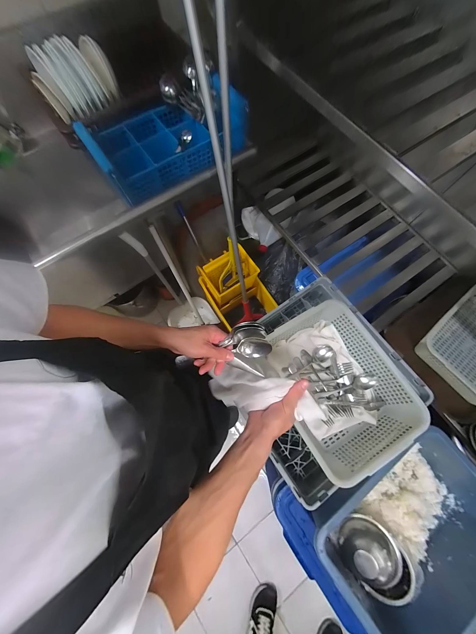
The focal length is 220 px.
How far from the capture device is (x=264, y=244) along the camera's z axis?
1055mm

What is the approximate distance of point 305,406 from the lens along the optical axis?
1.365 feet

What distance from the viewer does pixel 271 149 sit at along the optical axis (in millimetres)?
1003

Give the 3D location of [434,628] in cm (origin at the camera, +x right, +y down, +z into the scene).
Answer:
(51.8, 82.2, 58.2)

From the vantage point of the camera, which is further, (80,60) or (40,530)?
(80,60)

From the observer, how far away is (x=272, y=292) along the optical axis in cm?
120.2

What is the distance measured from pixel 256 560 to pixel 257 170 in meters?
1.936

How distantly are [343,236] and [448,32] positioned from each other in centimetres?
52.7

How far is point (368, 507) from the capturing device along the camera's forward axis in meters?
0.773

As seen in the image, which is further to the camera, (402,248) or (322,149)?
(322,149)

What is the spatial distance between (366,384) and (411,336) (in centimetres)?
36.6

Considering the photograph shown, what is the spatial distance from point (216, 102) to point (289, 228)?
0.475 meters

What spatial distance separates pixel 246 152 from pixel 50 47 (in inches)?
23.63

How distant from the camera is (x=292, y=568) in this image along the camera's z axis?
3.547 feet

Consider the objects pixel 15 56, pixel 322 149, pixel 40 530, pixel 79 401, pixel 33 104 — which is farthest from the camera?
pixel 322 149

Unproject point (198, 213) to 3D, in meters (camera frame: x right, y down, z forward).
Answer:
(-0.303, -0.789, 1.684)

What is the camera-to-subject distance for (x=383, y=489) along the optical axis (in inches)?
31.38

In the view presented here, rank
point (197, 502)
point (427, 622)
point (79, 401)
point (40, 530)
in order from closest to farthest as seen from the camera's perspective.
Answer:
1. point (40, 530)
2. point (79, 401)
3. point (197, 502)
4. point (427, 622)

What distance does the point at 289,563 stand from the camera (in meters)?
1.089

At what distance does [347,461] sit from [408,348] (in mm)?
499

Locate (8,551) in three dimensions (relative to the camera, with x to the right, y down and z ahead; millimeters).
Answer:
(-130, 133, 125)

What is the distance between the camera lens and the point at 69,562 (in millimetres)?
145

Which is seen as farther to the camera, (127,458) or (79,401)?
(127,458)
